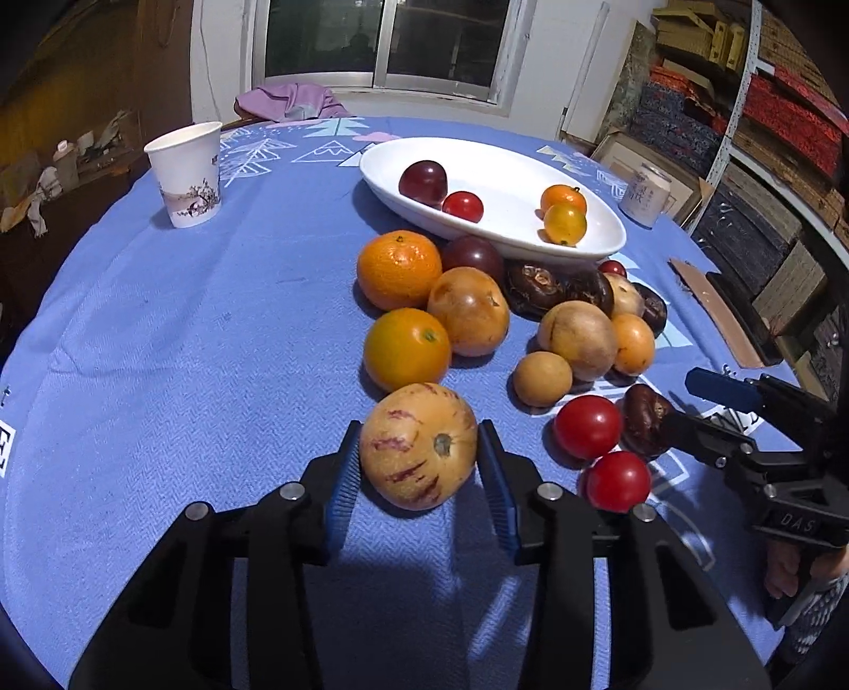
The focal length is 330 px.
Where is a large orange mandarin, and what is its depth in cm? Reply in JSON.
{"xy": [399, 267], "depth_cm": 16.0}
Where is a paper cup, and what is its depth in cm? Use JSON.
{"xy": [184, 156], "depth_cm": 17.1}
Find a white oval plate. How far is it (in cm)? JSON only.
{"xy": [508, 180], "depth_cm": 34.1}
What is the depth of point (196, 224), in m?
0.222
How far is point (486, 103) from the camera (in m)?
1.156
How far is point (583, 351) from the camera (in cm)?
14.5
